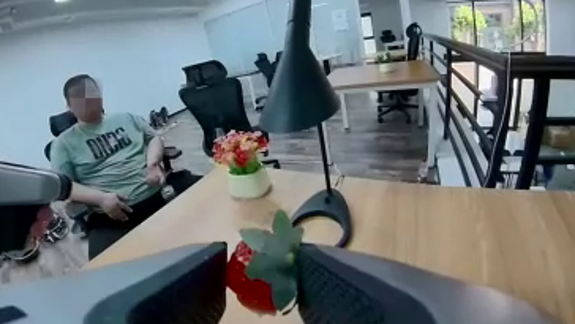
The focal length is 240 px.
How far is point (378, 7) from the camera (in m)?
4.59
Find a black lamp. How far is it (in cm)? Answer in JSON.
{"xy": [300, 98], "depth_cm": 36.0}
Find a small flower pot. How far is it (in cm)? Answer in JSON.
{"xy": [255, 185], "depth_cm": 66.2}
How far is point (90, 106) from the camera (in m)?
1.06
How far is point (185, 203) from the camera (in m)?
0.72
